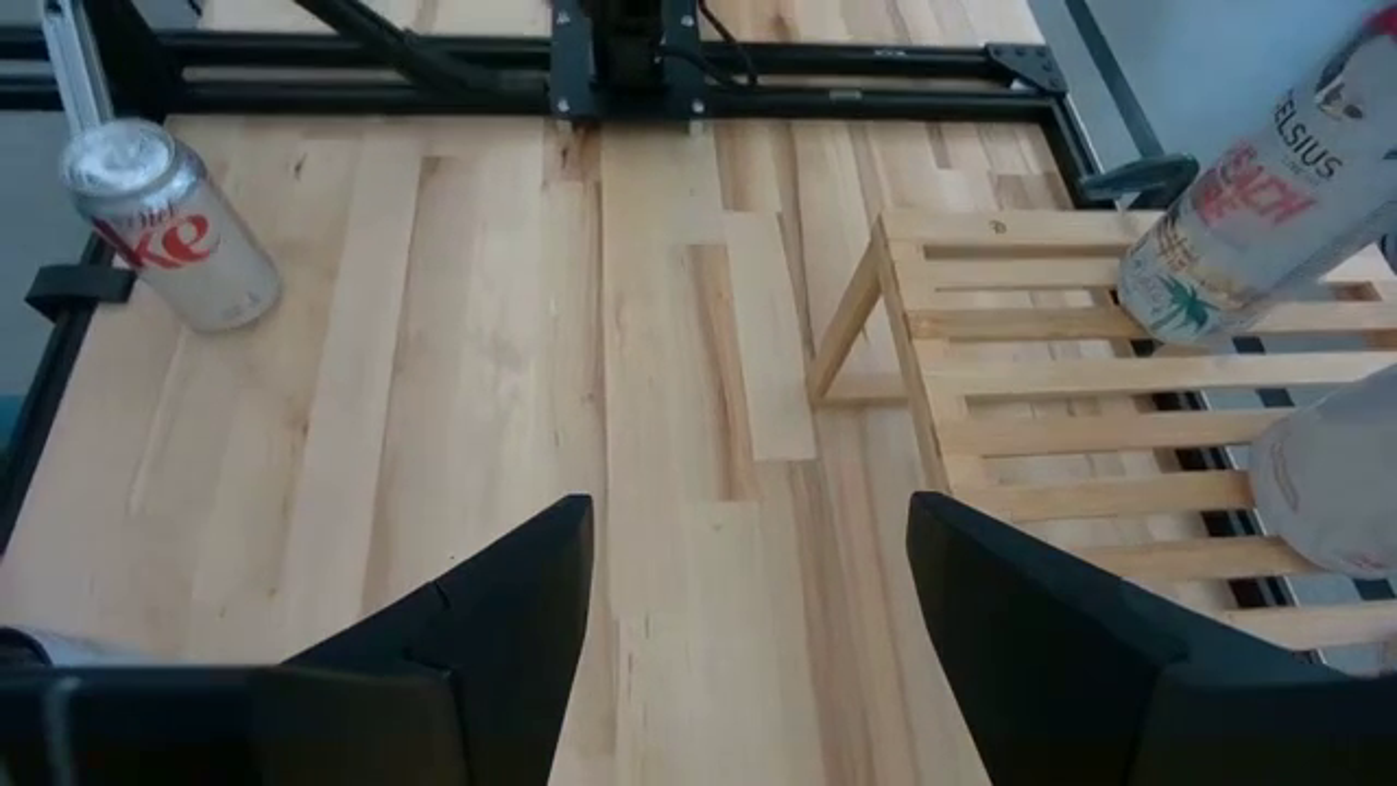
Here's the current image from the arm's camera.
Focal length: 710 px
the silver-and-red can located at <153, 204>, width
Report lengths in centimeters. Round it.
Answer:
Something like 7 centimeters.
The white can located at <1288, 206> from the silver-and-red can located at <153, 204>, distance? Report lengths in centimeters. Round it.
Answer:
Roughly 51 centimeters in a straight line.
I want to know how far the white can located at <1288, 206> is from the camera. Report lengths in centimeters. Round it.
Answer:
That's 24 centimeters.
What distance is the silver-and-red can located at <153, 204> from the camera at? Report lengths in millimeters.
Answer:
Roughly 371 millimeters from the viewpoint.
